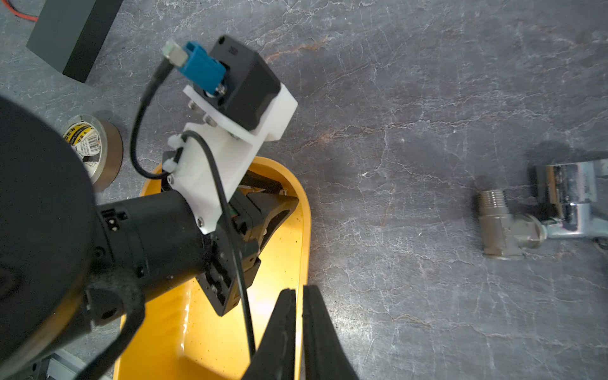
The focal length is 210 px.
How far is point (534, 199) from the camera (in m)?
0.185
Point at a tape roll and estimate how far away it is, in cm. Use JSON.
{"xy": [91, 135], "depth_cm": 29.8}
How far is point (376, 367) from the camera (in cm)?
20.3
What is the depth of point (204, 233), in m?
0.127
